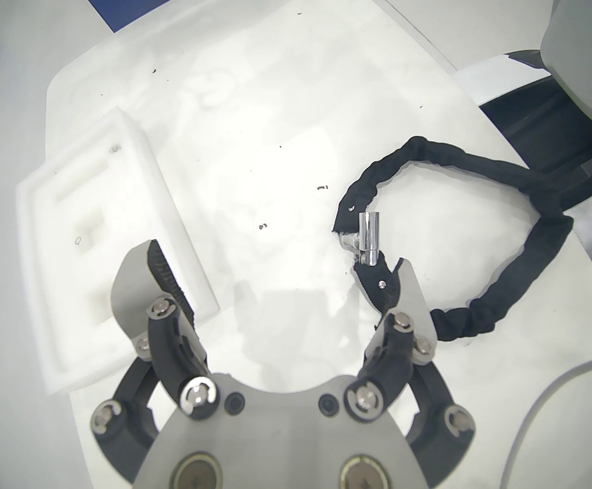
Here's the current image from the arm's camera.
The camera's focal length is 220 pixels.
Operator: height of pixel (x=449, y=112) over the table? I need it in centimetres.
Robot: 0.0 cm
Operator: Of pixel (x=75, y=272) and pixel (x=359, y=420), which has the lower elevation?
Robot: pixel (x=75, y=272)
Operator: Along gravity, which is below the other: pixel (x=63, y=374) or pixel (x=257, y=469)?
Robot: pixel (x=63, y=374)
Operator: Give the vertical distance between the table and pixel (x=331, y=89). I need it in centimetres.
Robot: 0.0 cm
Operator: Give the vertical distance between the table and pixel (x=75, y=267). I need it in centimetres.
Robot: 3.2 cm
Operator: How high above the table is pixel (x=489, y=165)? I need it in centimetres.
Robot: 1.9 cm
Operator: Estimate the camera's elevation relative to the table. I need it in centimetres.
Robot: 23.3 cm
